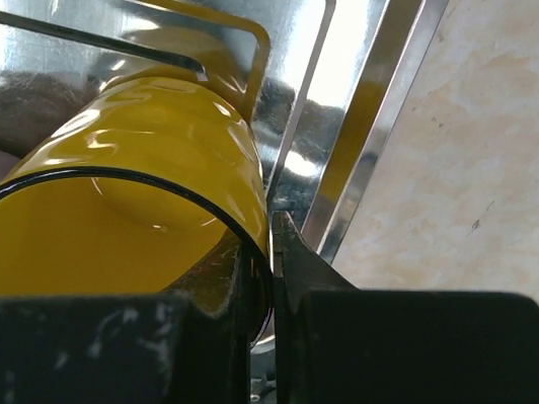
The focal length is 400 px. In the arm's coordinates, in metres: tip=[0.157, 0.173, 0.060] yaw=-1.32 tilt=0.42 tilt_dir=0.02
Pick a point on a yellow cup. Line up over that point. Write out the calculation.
Yellow cup: at (134, 189)
Where the gripper would land: (258, 161)
Gap right in the image ≈ -0.057 m
Gap up in the image ≈ -0.004 m
Image right, in the arm's axes = (cos(yaw), sin(yaw)) = (cos(-1.32), sin(-1.32)) = (0.248, -0.969)
Image up, in the arm's axes = (-sin(yaw), cos(yaw)) = (0.969, 0.248)
Move = gap right * image right + gap up * image up = -0.057 * (0.248, -0.969) + (-0.004) * (0.969, 0.248) = (-0.018, 0.054) m
Goal = tip + move = (0.157, 0.173) + (-0.018, 0.054) = (0.139, 0.227) m
Length of the move = sqrt((-0.018)^2 + 0.054^2) = 0.057 m
Lined up before moving (within 0.02 m)? 0.057 >= 0.02, so no
